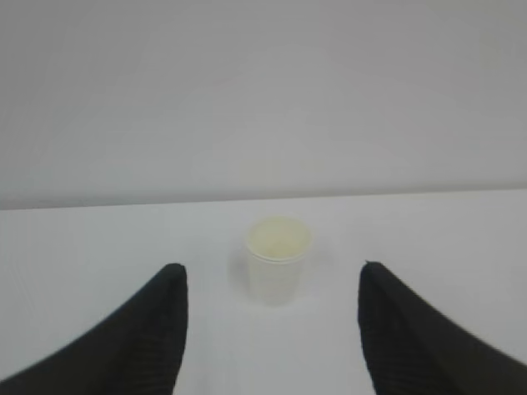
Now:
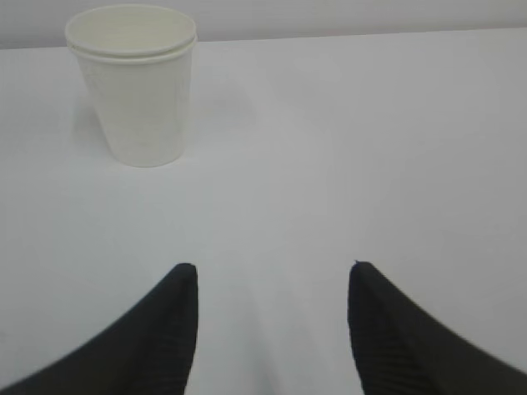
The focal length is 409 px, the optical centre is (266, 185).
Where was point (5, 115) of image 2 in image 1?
[184, 260]
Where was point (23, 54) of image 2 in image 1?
[187, 205]
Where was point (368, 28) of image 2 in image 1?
[424, 184]
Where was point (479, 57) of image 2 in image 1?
[512, 220]
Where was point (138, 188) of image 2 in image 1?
[264, 325]
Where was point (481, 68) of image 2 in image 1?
[512, 232]
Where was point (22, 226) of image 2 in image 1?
[204, 347]
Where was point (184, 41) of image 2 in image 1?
[301, 249]
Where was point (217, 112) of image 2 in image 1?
[310, 265]
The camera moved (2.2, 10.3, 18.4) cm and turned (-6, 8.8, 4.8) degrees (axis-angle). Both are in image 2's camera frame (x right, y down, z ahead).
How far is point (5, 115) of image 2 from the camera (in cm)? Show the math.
Match in image 1: (184, 260)
Lens distortion: small
Corrected for the turn = (184, 260) rotated by (6, -8.8, -4.8) degrees = (123, 228)
Disparity in x = 123 - 5 = 118 px
Pixels from centre = 123 - 266 = -143 px
Depth = (focal length · move right - pixels from centre · move ahead) / disparity = (409 · 2.2 - (-143) · 18.4) / 118 = (899.8 - (-2631.2)) / 118 = 3531 / 118 = 29.9 cm
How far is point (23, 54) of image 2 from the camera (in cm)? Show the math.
Match in image 1: (187, 205)
Lens distortion: small
Corrected for the turn = (187, 205) rotated by (6, -8.8, -4.8) degrees = (120, 172)
Disparity in y = 172 - 54 = 118 px
Pixels from centre = 172 - 185 = -13 px
Depth = (focal length · move down - pixels from centre · move ahead) / disparity = (409 · 10.3 - (-13) · 18.4) / 118 = (4212.7 - (-239.2)) / 118 = 4451.9 / 118 = 37.7 cm
